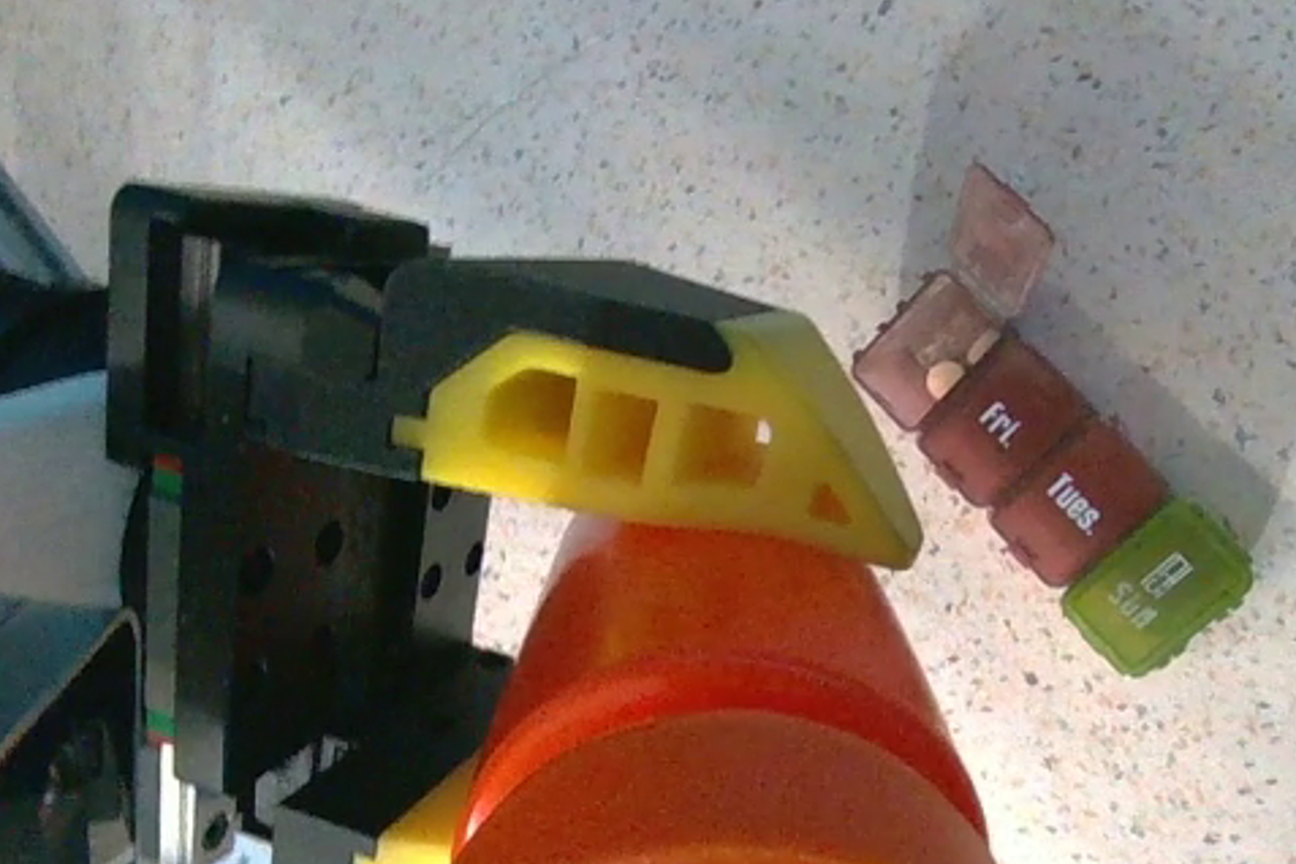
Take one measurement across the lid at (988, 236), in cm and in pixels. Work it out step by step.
True span ≈ 2.8 cm
Opposite edges: (958, 199), (1031, 287)
Apparent span = √((1031 − 958)² + (287 − 199)²) = 114 px
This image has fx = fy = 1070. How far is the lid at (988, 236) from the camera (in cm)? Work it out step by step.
Distance = focal length × true span / apparent span = 1070 × 2.8 / 114 = 26.3 cm
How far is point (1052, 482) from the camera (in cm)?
27.2
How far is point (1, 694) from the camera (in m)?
0.090
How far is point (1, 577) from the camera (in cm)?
11.7
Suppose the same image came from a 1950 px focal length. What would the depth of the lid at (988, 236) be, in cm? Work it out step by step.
Distance = focal length × true span / apparent span = 1950 × 2.8 / 114 = 47.9 cm
